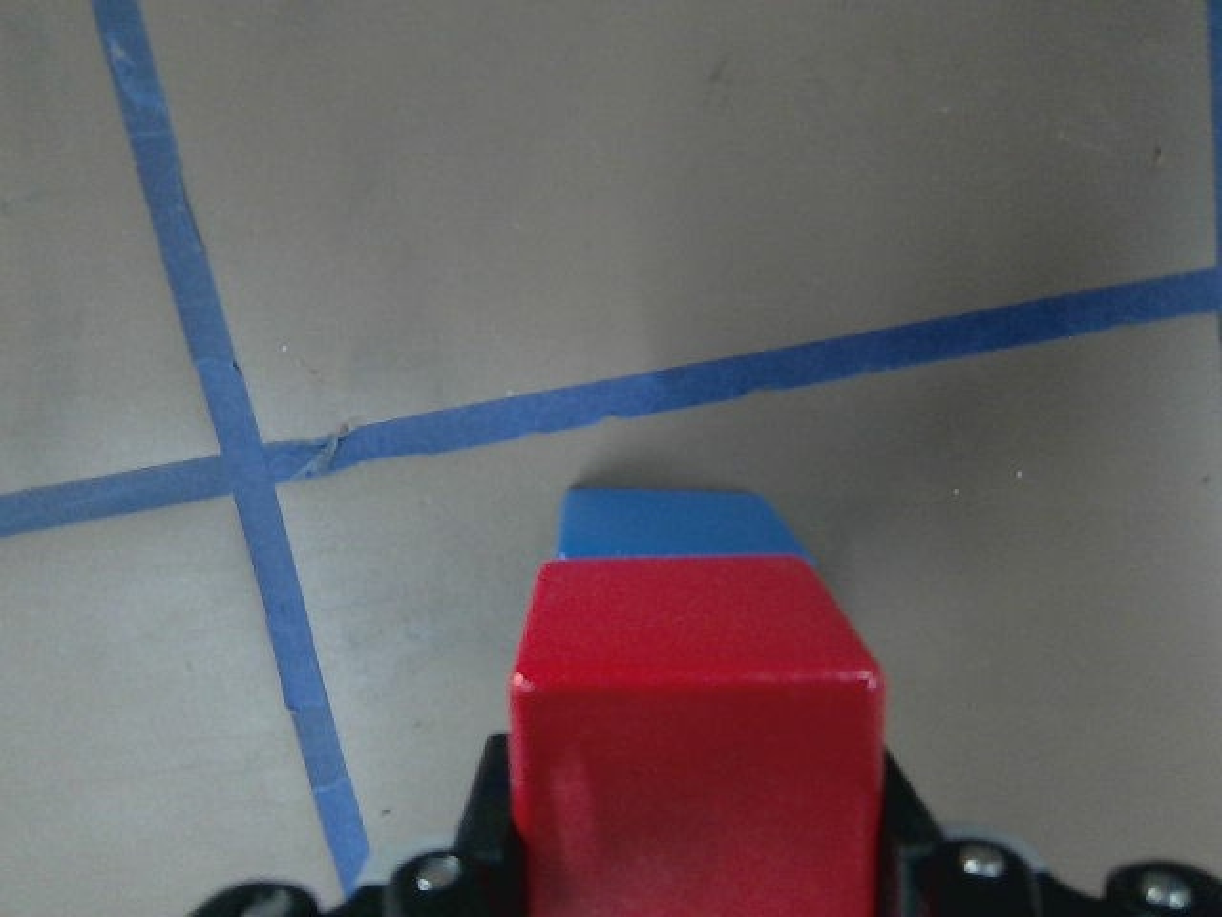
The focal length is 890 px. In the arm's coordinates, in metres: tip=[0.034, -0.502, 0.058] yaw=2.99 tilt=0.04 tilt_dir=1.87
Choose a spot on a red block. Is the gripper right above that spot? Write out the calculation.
Red block: at (697, 698)
Spot straight below the gripper: (680, 778)
Error right in the picture ~ 0.001 m
Error up in the picture ~ 0.029 m
Picture right, in the arm's axes = (cos(yaw), sin(yaw)) = (cos(2.99), sin(2.99)) = (-0.989, 0.151)
Picture up, in the arm's axes = (-sin(yaw), cos(yaw)) = (-0.151, -0.989)
Move = error right * picture right + error up * picture up = 0.001 * (-0.989, 0.151) + 0.029 * (-0.151, -0.989) = (-0.005, -0.029) m
Goal = tip + move = (0.034, -0.502) + (-0.005, -0.029) = (0.029, -0.531) m
Distance to move = sqrt((-0.005)**2 + (-0.029)**2) = 0.029 m
Lined up (within 0.02 m)? 0.029 >= 0.02, so no
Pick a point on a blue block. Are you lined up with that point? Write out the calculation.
Blue block: at (604, 524)
Spot straight below the gripper: (680, 778)
Error right in the picture ~ -0.012 m
Error up in the picture ~ 0.040 m
Picture right, in the arm's axes = (cos(yaw), sin(yaw)) = (cos(2.99), sin(2.99)) = (-0.989, 0.151)
Picture up, in the arm's axes = (-sin(yaw), cos(yaw)) = (-0.151, -0.989)
Move = error right * picture right + error up * picture up = -0.012 * (-0.989, 0.151) + 0.040 * (-0.151, -0.989) = (0.006, -0.041) m
Goal = tip + move = (0.034, -0.502) + (0.006, -0.041) = (0.040, -0.543) m
Distance to move = sqrt(0.006**2 + (-0.041)**2) = 0.041 m
Lined up (within 0.02 m)? 0.041 >= 0.02, so no
